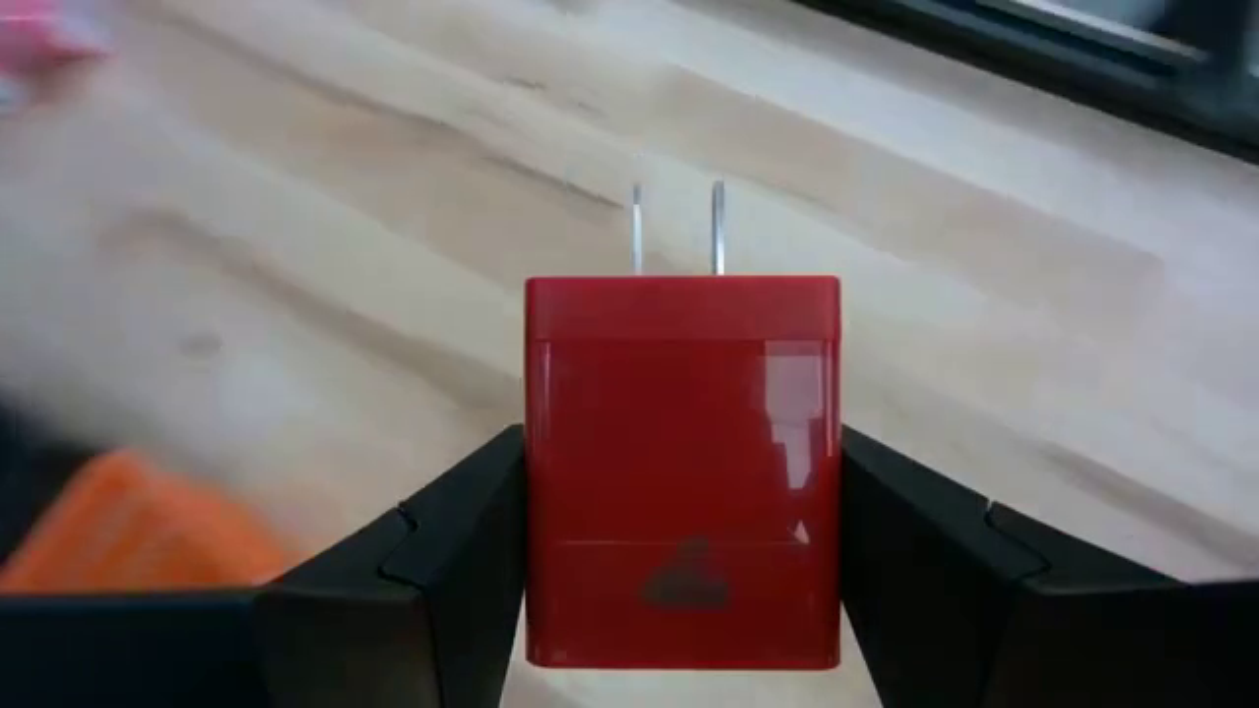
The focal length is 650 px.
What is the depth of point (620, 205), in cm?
29.7
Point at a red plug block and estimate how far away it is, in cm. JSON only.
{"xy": [683, 364], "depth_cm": 9.2}
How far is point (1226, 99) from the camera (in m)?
0.246
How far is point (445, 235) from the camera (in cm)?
30.6
